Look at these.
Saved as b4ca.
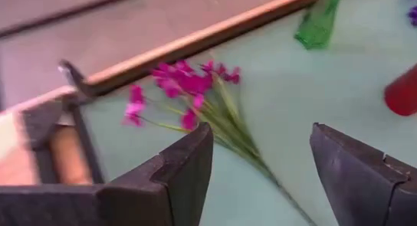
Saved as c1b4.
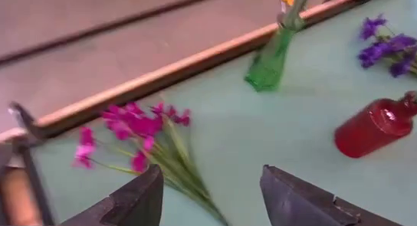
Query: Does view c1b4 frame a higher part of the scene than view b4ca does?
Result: Yes.
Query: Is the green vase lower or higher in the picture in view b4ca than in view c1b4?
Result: Higher.
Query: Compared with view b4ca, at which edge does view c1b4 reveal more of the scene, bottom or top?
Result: Top.
